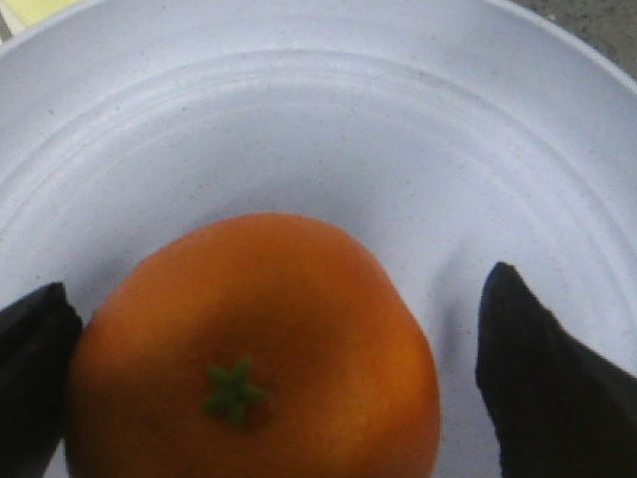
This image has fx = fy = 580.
Query: Please tell me the depth of the spot at (481, 209) as seen from the camera.
Result: 7 inches.
Query: For the spot at (353, 277) and the spot at (161, 180), which is farther from the camera?
Result: The spot at (161, 180).
Query: Please compare the spot at (181, 315) and the spot at (263, 207) and say which is nearer to the camera.
Result: The spot at (181, 315).
Query: depth from camera for the spot at (440, 358)
Result: 6 inches.
Query: How far is the spot at (235, 82) from where the picture was taken?
Result: 7 inches.
Query: How far is the spot at (181, 315) from the spot at (235, 82)?
Result: 4 inches.
